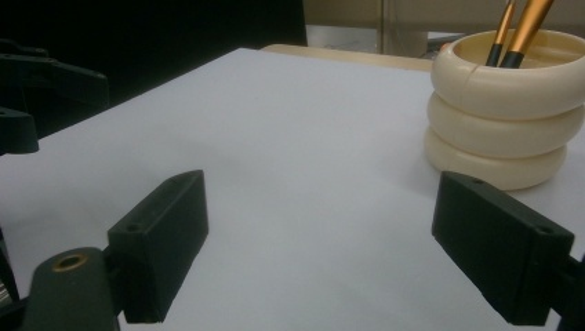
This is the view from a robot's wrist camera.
is pixel x=461, y=90 further away than 0.08 m from cam
yes
What's the depth of pixel x=72, y=203 in this frame (meters)? Tell me briefly.
From the lens, pixel x=72, y=203 is about 0.323 m away.
Checking: how far is pixel x=135, y=112 from my camera right now (meters)? Tell me briefly.
Seen from the camera, pixel x=135, y=112 lies at a depth of 0.490 m.
